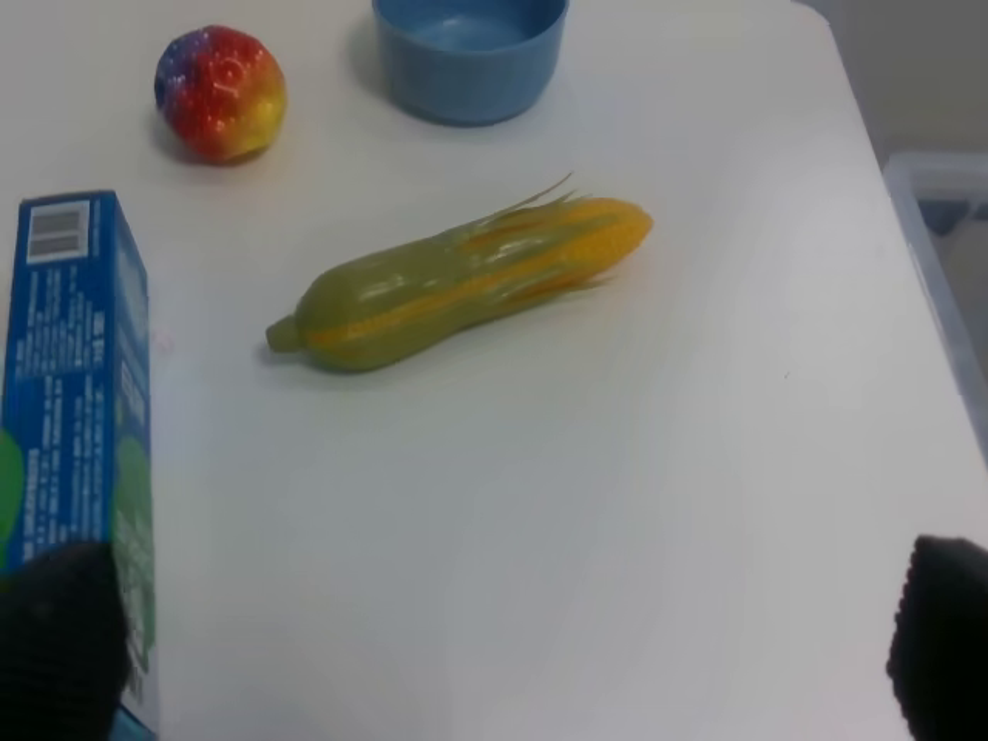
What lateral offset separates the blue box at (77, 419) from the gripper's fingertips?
left: 6.2 in
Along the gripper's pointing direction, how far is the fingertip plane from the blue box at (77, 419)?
8.7 in
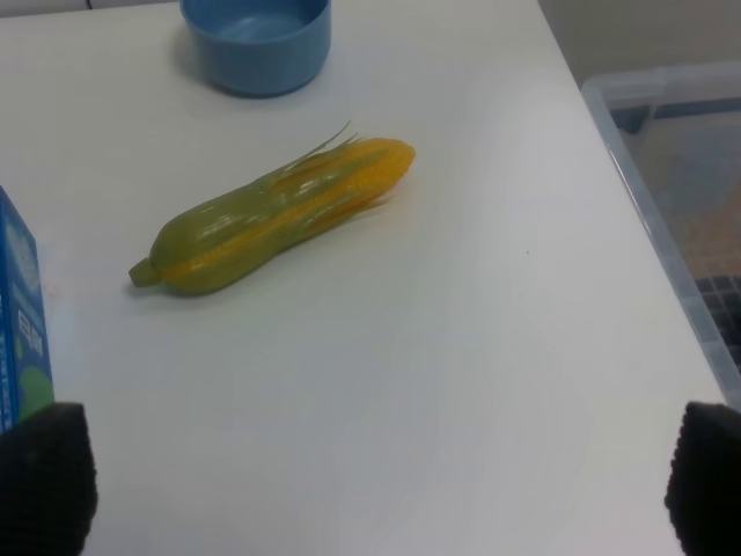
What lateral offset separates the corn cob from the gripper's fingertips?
left: 2.5 in
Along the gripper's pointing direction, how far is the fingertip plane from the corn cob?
12.4 in
